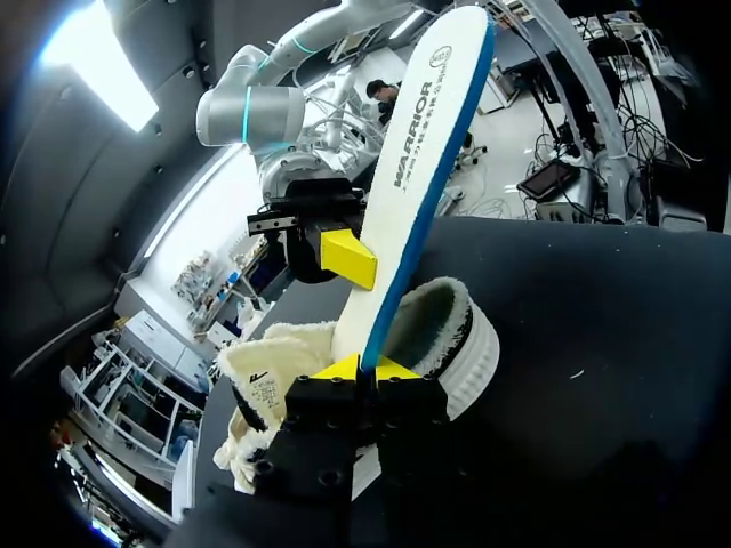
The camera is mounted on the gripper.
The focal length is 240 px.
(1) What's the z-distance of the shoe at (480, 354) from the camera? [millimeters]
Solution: The camera is 108 mm from the shoe at (480, 354).
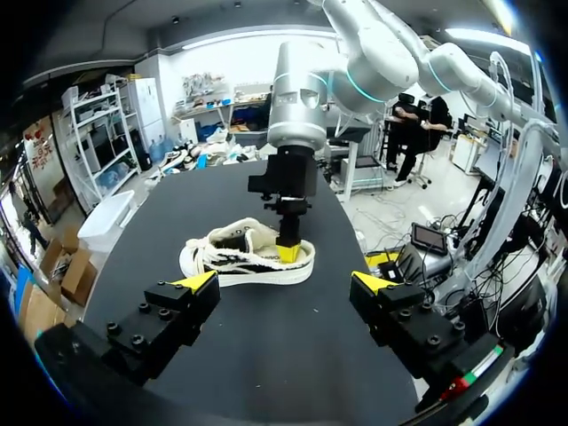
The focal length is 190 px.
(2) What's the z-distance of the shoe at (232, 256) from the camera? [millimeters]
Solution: The camera is 272 mm from the shoe at (232, 256).
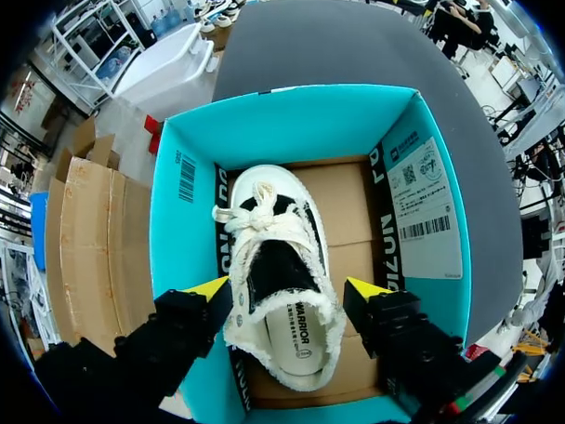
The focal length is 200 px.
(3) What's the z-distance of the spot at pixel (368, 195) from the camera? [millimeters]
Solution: The camera is 249 mm from the spot at pixel (368, 195).
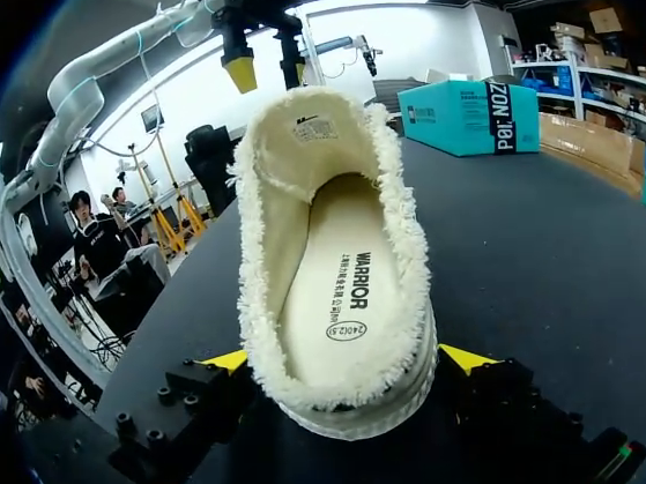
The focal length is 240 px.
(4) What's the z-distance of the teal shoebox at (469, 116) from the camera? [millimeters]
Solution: The camera is 328 mm from the teal shoebox at (469, 116).
